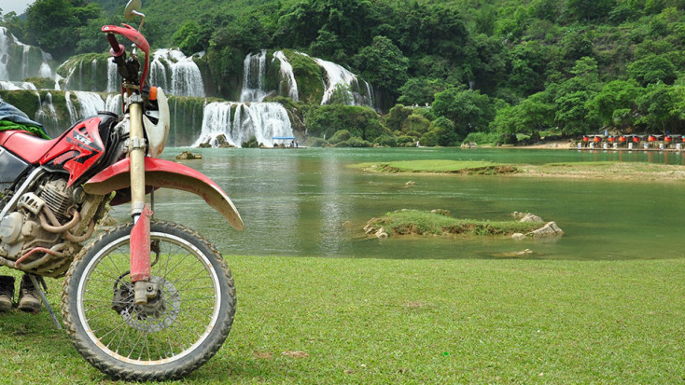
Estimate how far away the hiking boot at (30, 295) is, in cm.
488.3
